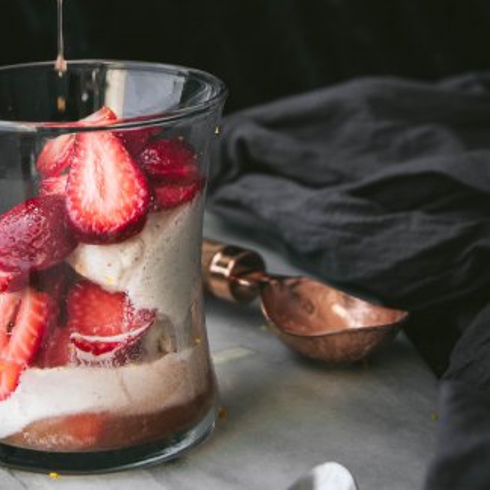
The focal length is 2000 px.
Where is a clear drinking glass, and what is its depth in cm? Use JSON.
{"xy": [79, 260], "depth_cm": 56.5}
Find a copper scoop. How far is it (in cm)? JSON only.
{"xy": [300, 306], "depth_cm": 65.8}
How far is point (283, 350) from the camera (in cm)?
66.4
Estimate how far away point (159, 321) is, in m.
0.575
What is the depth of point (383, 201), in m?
0.731
